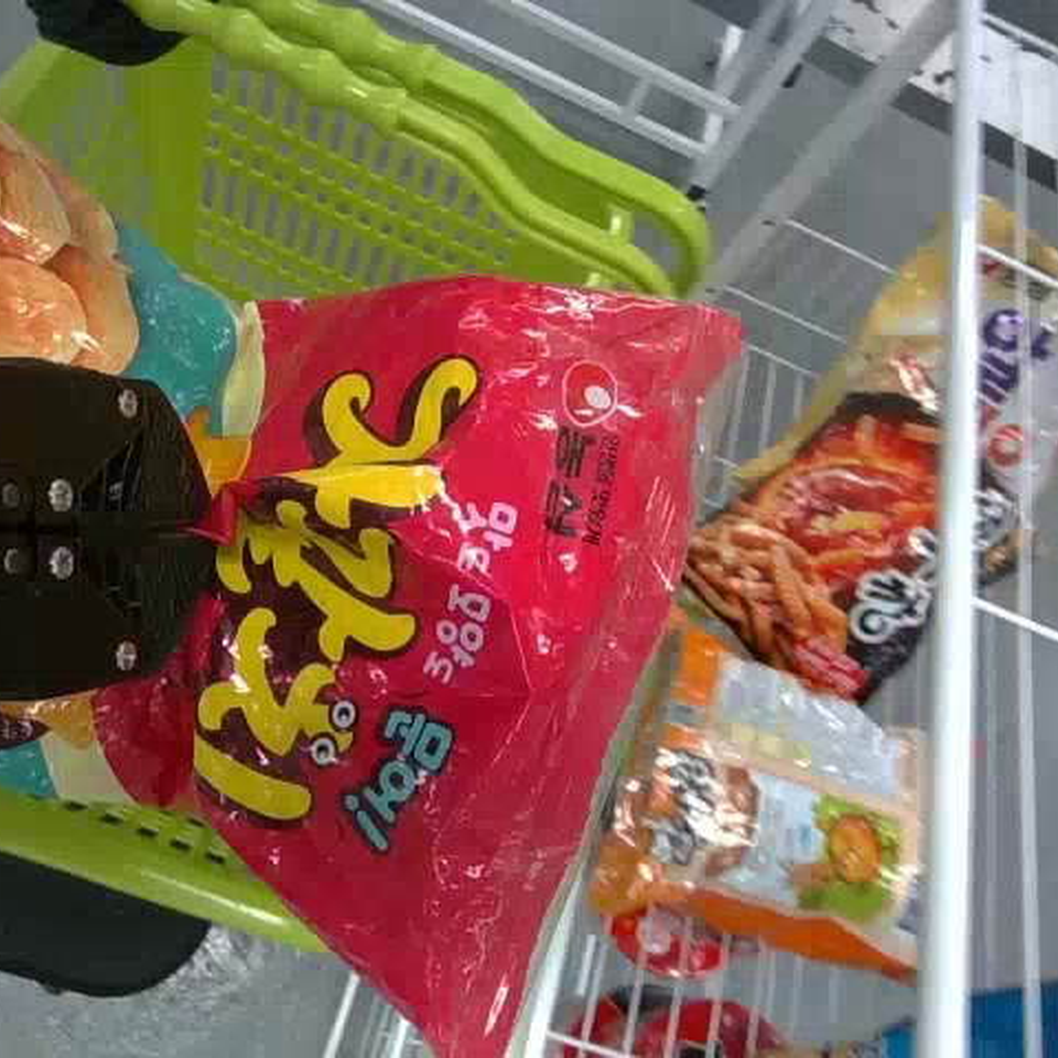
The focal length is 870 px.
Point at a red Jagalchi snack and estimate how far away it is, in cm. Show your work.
Position in the image: (538, 477)
Edges: (289, 904), (521, 283)
Size in pixels = √((521 − 289)² + (904 − 283)²) = 663 px
Physical size ≈ 13.9 cm
Distance from the camera = focal length × physical size ÷ size in pixels = 870 × 13.9 ÷ 663 = 18.2 cm
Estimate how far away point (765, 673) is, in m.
0.498
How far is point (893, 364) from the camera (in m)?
0.535
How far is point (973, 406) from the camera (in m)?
0.303
